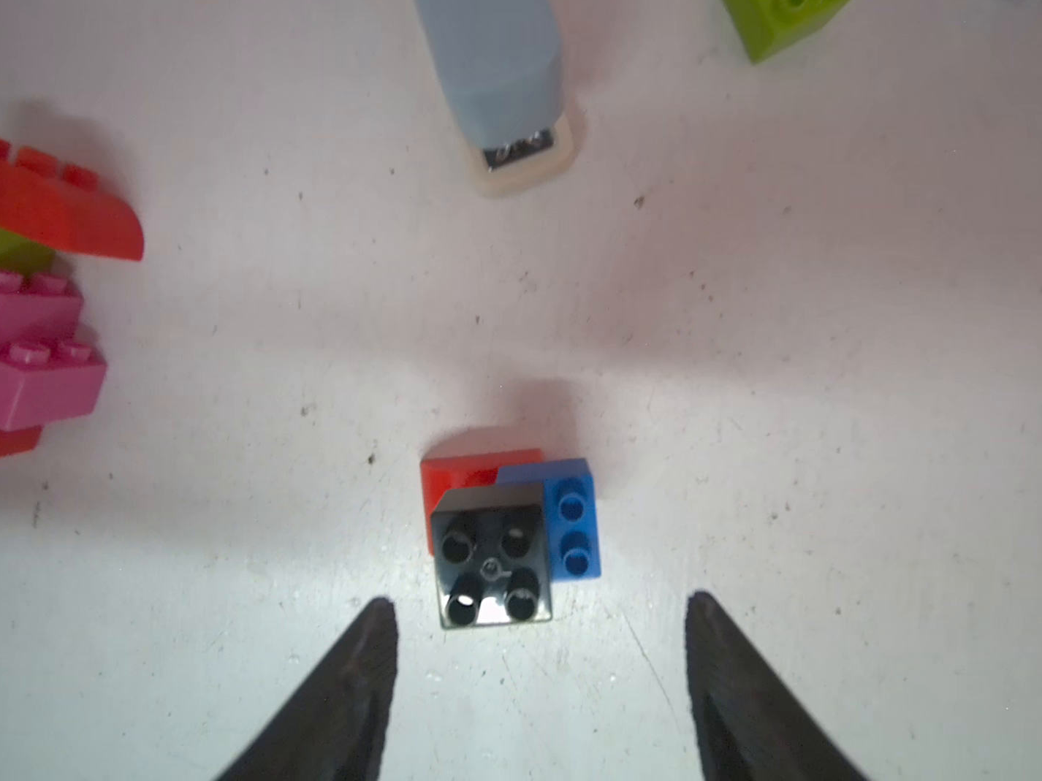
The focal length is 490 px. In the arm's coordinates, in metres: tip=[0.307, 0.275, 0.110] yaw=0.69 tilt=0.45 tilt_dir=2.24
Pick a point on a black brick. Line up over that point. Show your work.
Black brick: at (491, 560)
Where the gripper would land: (548, 530)
Offset right in the image ≈ -0.016 m
Offset up in the image ≈ -0.007 m
Image right, in the arm's axes = (cos(yaw), sin(yaw)) = (cos(0.69), sin(0.69)) = (0.771, 0.637)
Image up, in the arm's axes = (-sin(yaw), cos(yaw)) = (-0.637, 0.771)
Move = offset right · image right + offset up · image up = -0.016 · (0.771, 0.637) + (-0.007) · (-0.637, 0.771) = (-0.008, -0.016) m
Goal = tip + move = (0.307, 0.275) + (-0.008, -0.016) = (0.299, 0.259) m
Length of the move = √((-0.008)² + (-0.016)²) = 0.018 m
Lined up already (within 0.02 m)? 0.018 < 0.02, so yes
